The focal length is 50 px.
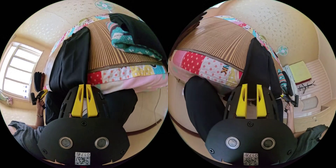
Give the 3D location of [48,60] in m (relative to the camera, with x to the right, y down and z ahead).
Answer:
(-0.737, -0.536, 0.797)

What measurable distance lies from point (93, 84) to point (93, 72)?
0.05m

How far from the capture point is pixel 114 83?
0.14 m

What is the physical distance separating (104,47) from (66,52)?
0.24 metres

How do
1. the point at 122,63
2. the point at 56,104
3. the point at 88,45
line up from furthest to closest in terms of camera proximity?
the point at 56,104 > the point at 88,45 > the point at 122,63

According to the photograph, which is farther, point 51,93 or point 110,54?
point 51,93

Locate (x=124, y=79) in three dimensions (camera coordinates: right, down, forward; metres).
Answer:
(0.128, -0.021, 0.121)

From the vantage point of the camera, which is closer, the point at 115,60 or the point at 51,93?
the point at 115,60

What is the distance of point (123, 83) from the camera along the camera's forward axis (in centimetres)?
12.6

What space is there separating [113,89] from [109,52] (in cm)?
14.8

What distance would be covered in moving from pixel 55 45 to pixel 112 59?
4.684ft

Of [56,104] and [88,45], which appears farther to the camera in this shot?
[56,104]

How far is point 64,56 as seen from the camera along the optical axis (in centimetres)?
27.8

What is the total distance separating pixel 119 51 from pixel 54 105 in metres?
0.61

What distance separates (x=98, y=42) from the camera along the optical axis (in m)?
0.19

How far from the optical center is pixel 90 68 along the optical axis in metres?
0.19

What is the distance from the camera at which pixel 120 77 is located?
0.427 ft

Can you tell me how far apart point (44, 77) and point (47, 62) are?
1.328 ft

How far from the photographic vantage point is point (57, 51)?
550 millimetres

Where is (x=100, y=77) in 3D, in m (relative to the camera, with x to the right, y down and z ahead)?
(0.059, -0.031, 0.167)

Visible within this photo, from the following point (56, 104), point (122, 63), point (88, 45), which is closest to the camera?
point (122, 63)

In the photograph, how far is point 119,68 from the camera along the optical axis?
0.13 m

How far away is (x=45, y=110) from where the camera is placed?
38.8 centimetres
